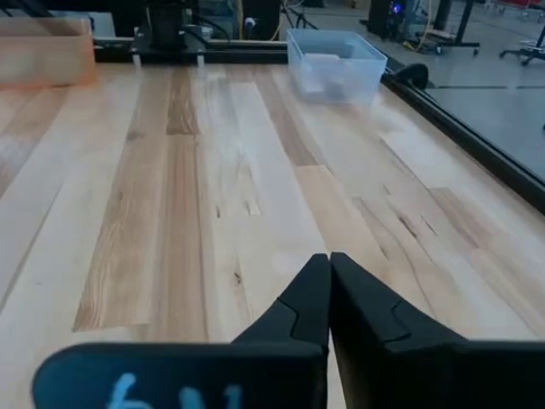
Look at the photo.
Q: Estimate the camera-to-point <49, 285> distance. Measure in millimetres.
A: Around 253 millimeters.
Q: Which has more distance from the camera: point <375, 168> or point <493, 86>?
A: It would be point <493, 86>.
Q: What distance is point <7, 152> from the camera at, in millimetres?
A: Roughly 390 millimeters.
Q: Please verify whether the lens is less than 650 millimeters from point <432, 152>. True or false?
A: True
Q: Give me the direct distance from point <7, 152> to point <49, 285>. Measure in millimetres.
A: About 212 millimeters.
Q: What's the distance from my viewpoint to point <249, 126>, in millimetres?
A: It's roughly 472 millimeters from the lens.
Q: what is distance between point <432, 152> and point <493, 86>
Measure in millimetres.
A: Just about 3889 millimeters.
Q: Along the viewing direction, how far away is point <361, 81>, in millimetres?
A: 530 millimeters, roughly.
